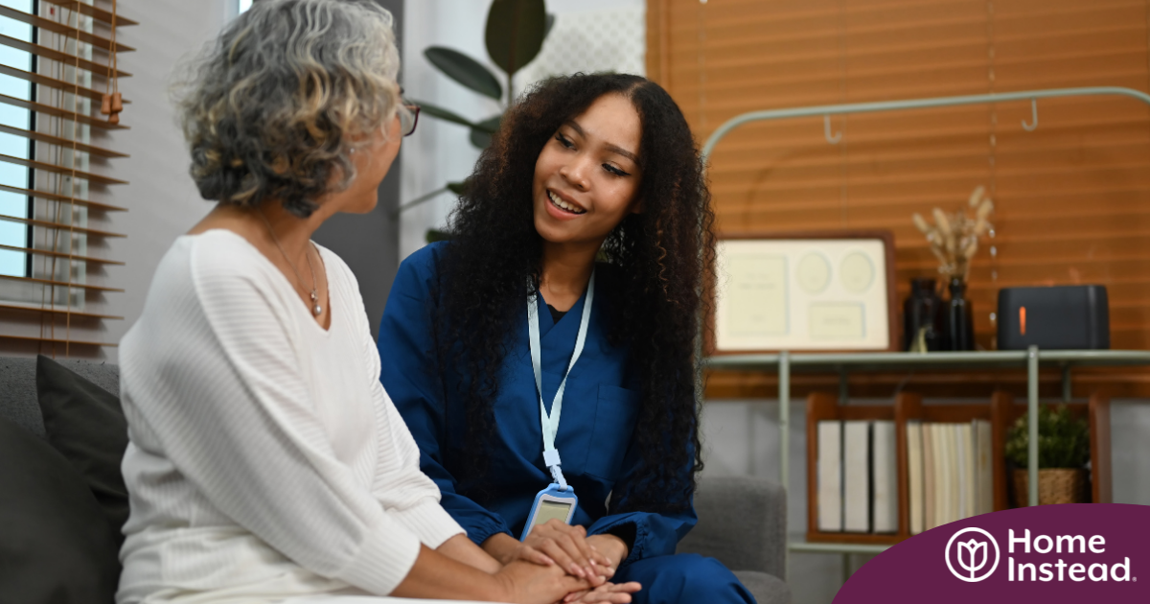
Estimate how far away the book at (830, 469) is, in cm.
276.2
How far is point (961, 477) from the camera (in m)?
2.68
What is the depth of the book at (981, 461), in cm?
267.4
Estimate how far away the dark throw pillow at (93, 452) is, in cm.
121.7
